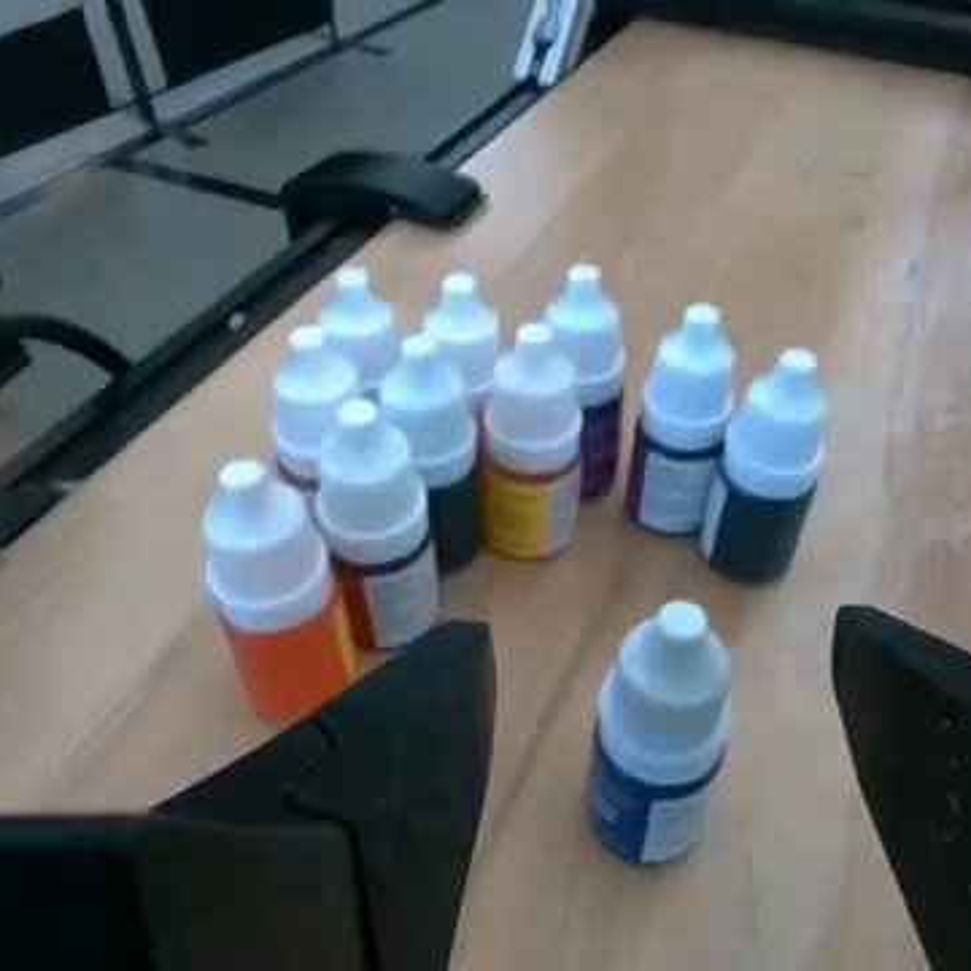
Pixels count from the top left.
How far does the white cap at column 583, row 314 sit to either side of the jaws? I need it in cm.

left by 1.1cm

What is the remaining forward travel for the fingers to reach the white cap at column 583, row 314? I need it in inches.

2.7in

